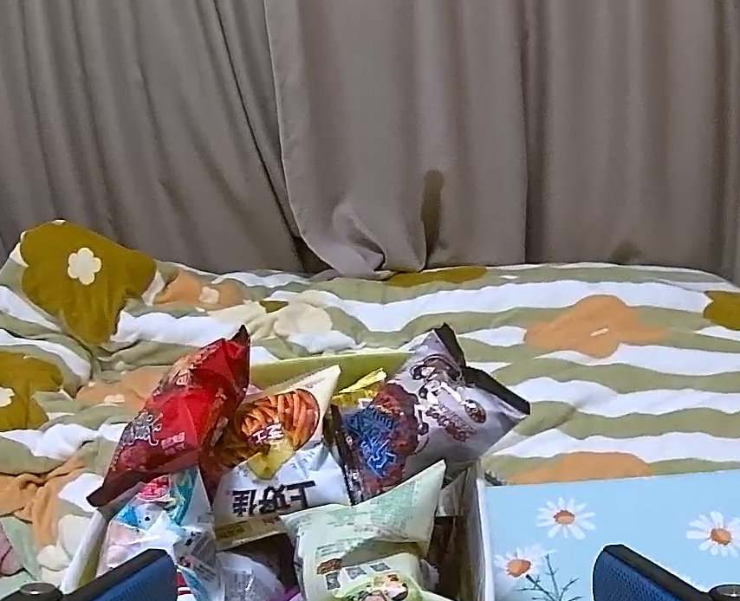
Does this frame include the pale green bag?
yes
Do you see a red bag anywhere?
yes
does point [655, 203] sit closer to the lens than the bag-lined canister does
bag-lined canister not found
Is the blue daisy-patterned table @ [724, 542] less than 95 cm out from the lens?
yes
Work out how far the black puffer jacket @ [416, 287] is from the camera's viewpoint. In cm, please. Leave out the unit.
black puffer jacket not visible
